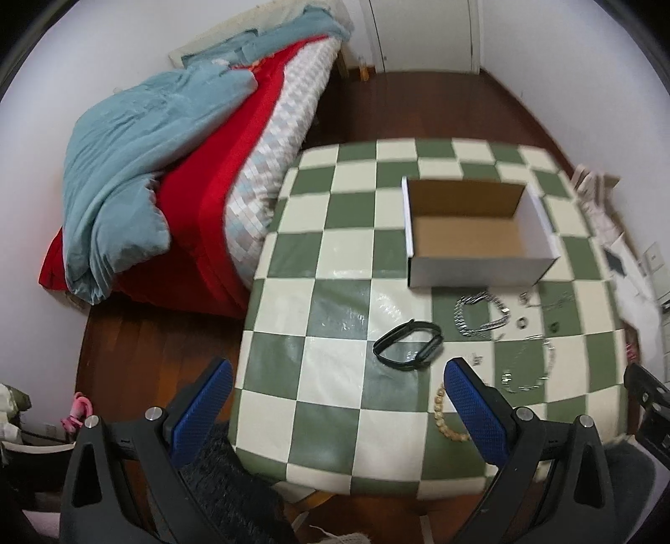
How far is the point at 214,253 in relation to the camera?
1.412 feet

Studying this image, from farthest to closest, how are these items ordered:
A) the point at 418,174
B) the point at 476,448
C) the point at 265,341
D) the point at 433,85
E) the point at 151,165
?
1. the point at 433,85
2. the point at 151,165
3. the point at 418,174
4. the point at 265,341
5. the point at 476,448

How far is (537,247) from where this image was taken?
24.2 centimetres

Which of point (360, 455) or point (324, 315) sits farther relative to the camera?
point (324, 315)

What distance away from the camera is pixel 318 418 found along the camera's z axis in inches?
10.13

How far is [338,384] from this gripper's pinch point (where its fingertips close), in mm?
160

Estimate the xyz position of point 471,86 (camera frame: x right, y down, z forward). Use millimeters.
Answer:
(990, -1459, 1277)

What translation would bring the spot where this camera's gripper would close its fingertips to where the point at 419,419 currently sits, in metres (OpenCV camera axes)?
(0.087, 0.107, 0.103)

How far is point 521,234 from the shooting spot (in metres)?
0.285

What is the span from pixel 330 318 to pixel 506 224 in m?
0.282

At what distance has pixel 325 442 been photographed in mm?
243

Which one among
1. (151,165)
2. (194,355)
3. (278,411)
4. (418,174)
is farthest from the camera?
(194,355)

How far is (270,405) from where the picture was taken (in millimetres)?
274

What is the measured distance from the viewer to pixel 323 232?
368 mm

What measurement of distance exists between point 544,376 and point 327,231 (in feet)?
1.152

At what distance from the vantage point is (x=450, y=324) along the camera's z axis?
271 millimetres

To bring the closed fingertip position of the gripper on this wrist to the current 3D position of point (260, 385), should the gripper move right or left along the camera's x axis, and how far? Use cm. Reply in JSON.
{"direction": "left", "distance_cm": 9.4}

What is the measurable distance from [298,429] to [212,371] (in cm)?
20.7

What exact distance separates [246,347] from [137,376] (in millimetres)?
962

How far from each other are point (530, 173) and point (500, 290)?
264 mm

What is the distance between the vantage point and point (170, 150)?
18.03 inches

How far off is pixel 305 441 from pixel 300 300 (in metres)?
0.175

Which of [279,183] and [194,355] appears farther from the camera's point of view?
[194,355]

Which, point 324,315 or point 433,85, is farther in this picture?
point 433,85

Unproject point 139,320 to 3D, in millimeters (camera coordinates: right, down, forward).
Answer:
(-937, 174, 946)

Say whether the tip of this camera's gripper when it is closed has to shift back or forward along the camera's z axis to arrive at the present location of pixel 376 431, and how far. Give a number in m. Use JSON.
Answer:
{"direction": "forward", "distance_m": 0.108}

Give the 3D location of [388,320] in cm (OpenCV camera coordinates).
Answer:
(5.9, 4.2, 29.1)
